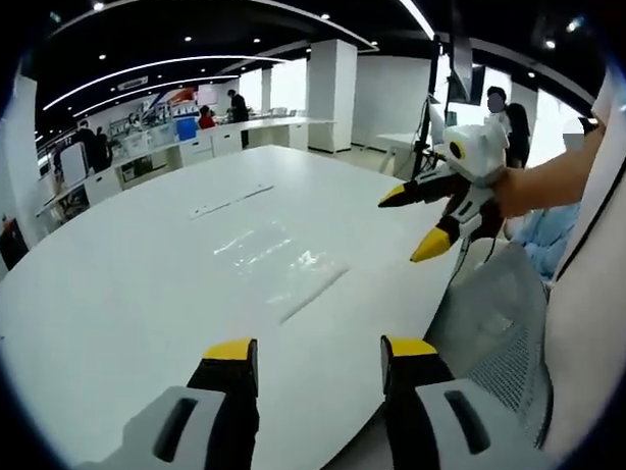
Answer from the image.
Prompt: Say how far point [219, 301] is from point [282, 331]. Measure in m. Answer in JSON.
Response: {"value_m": 0.116}

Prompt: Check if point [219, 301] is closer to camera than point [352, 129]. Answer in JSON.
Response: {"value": true}

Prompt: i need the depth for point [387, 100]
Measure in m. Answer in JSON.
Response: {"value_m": 3.872}

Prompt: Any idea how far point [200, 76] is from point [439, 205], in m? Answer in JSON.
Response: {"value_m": 7.650}

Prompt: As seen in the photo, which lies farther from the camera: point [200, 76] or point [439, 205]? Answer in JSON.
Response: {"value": "point [200, 76]"}

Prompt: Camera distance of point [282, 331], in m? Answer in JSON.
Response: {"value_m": 0.272}

